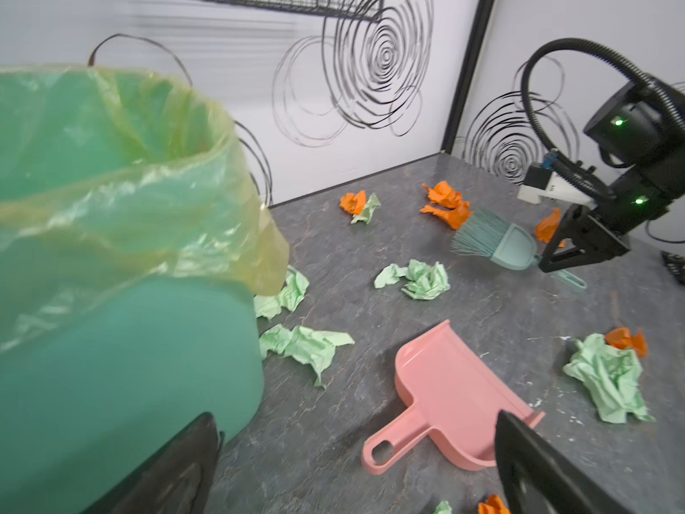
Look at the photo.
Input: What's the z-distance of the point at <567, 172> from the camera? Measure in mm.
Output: The depth is 341 mm.
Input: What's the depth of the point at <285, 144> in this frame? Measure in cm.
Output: Estimated at 61.1 cm.
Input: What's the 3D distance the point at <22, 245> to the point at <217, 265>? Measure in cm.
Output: ~6.8 cm
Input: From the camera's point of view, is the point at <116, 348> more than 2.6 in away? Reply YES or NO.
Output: YES.
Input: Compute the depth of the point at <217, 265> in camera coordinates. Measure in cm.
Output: Around 15.3 cm.
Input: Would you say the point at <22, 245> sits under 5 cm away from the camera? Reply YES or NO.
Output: NO.
